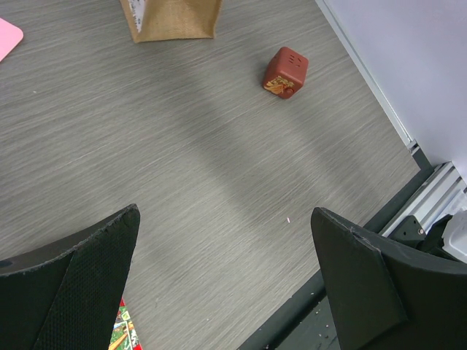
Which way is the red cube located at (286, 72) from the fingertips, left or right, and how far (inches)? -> 3.6 in to the right
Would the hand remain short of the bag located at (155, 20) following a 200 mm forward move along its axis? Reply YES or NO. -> YES
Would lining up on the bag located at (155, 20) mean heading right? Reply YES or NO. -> NO
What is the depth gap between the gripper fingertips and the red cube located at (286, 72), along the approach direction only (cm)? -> 34.4 cm
